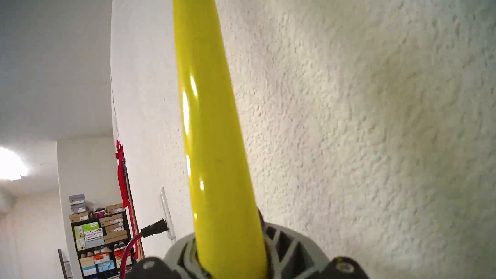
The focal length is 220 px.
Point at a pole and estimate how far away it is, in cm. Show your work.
Location: (208, 129)
Edge pixels: (183, 137), (240, 126)
Span in the image = √((240 - 183)² + (137 - 126)²) = 58 px
Physical span ≈ 2.2 cm
Distance from the camera = focal length · physical span / span in the image = 220 · 2.2 / 58 = 8.3 cm
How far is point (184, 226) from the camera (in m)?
0.386
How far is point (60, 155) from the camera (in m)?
2.974
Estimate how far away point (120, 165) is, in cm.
167.9
